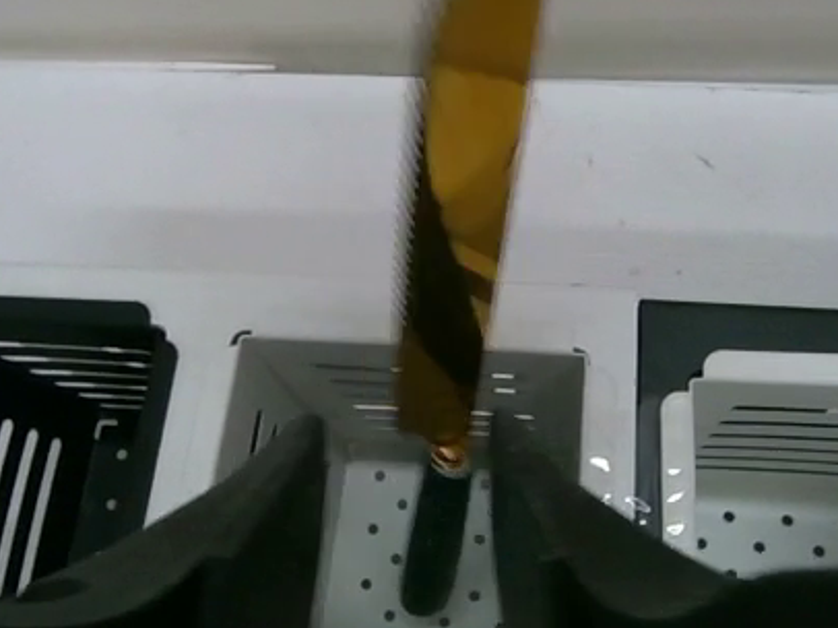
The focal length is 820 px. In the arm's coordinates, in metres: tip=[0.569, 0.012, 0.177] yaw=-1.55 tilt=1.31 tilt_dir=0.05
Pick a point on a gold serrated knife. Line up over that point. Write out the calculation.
Gold serrated knife: pixel (438, 308)
Where the gripper would land: (466, 551)
Gap right in the image ≈ 0.011 m (measured in the arm's xy plane; from this camera angle, the point appears left of the landing spot)
Gap up in the image ≈ 0.003 m
Image right, in the arm's axes = (cos(yaw), sin(yaw)) = (cos(-1.55), sin(-1.55)) = (0.021, -1.000)
Image up, in the arm's axes = (-sin(yaw), cos(yaw)) = (1.000, 0.021)
Move = gap right × image right + gap up × image up = 0.011 × (0.021, -1.000) + 0.003 × (1.000, 0.021) = (0.003, -0.011) m
Goal = tip + move = (0.569, 0.012) + (0.003, -0.011) = (0.572, 0.001) m
Length of the move = √(0.003² + (-0.011)²) = 0.011 m
Lined up to begin with (within 0.02 m)? 0.011 < 0.02, so yes
